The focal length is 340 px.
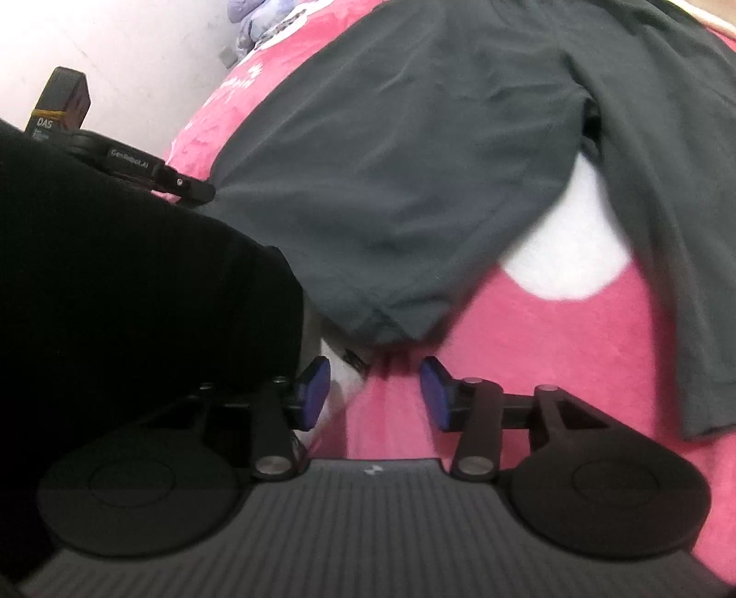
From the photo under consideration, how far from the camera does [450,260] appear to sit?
174mm

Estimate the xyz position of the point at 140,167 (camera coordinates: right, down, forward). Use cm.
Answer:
(-19.5, -9.7, 23.0)

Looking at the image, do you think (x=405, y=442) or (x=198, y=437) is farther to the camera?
(x=405, y=442)

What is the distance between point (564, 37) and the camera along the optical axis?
0.208 meters

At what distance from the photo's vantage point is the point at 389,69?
0.260 m

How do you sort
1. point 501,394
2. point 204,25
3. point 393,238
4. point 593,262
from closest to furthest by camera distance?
point 501,394, point 593,262, point 393,238, point 204,25

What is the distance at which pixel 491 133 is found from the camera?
195mm

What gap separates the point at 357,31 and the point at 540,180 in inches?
12.49

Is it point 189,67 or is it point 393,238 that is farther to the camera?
point 189,67

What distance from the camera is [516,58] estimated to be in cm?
21.1

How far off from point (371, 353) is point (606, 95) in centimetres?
22.3

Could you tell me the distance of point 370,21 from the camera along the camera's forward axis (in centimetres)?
34.3

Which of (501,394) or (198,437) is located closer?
(198,437)

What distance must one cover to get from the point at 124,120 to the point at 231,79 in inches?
30.22

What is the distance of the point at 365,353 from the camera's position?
18.1cm

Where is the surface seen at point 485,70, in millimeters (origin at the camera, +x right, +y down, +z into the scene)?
(89, -166, 220)

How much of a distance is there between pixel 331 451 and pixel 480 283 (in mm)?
119

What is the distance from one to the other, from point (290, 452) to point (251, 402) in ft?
0.086

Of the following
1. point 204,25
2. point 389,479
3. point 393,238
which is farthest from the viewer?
point 204,25

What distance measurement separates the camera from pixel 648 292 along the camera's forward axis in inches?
5.24

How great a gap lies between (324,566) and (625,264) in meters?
0.184

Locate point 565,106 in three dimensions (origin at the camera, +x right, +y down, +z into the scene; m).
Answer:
(0.124, -0.113, 0.174)

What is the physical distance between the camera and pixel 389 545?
0.040m
